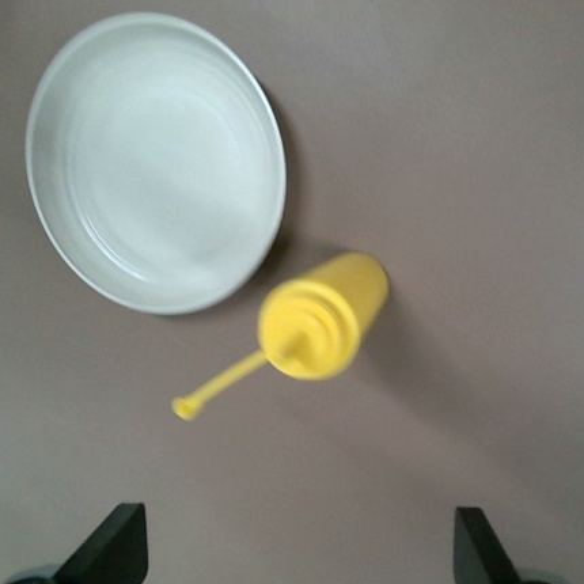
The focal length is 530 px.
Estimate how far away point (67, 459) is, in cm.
47.6
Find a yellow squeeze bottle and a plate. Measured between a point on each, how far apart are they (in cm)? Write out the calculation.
Yellow squeeze bottle: pixel (317, 318), depth ≈ 23.4 cm
Plate: pixel (156, 156), depth ≈ 38.3 cm
Offset in the image plane ≈ 17.4 cm
Depth offset = 38.3 - 23.4 = 14.9 cm
Total distance = √(offset in the image plane² + depth offset²) = √(17.4² + 14.9²) = 22.9 cm
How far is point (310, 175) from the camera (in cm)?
36.8
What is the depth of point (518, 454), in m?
0.38
